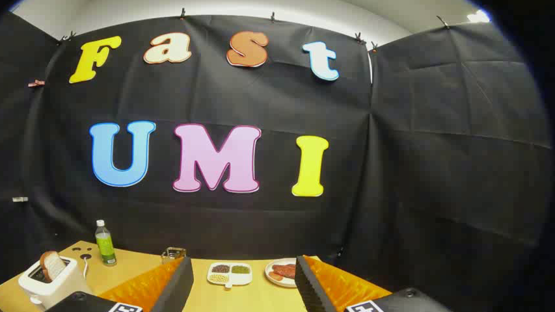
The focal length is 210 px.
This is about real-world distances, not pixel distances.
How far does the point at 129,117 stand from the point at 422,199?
4.273 feet

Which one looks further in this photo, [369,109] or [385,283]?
[369,109]

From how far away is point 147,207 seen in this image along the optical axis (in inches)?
29.89

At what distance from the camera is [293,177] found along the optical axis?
0.923 metres

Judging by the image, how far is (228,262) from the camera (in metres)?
0.723

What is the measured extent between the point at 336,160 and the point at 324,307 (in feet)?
3.106

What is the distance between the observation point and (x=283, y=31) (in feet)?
3.194

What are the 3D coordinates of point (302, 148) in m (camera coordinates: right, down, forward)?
(0.110, -0.039, 0.941)

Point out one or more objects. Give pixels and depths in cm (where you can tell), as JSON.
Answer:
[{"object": "white toaster", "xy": [54, 283]}, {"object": "small white divided dish", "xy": [230, 273], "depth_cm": 62.9}, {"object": "small clear container", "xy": [173, 254]}, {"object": "green bottle", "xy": [105, 244], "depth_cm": 51.9}]

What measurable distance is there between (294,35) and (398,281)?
4.748ft

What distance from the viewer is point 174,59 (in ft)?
2.735

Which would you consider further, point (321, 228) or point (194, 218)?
point (321, 228)

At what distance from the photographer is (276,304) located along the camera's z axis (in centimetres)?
47.7

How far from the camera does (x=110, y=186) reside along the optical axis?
2.362ft

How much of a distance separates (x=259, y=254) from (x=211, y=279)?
318mm

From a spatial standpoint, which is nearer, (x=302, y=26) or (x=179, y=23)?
(x=179, y=23)

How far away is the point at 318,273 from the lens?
10.9 centimetres

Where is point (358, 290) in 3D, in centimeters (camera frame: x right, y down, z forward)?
(4.6, 7.7, 8.4)
